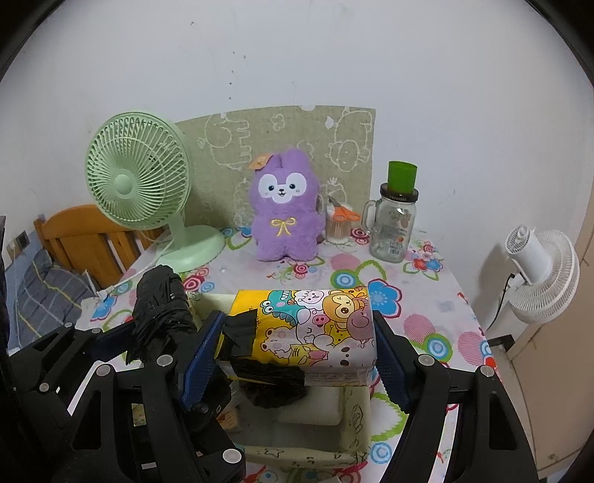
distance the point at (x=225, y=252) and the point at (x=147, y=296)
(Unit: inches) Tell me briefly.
Looks like 13.7 inches.

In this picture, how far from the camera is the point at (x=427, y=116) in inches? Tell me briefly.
The depth is 14.5 inches.

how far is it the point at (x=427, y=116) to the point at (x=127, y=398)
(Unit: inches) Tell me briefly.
approx 23.2 inches

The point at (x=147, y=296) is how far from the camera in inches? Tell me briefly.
Roughly 5.2 inches from the viewpoint.

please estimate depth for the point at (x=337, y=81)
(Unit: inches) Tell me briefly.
Around 14.1 inches.

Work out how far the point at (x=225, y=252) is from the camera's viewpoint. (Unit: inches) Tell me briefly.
About 18.7 inches from the camera.

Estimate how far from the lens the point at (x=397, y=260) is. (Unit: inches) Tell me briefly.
The point at (x=397, y=260) sits about 16.1 inches away.

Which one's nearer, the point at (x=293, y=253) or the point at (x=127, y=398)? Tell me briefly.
The point at (x=127, y=398) is nearer the lens.

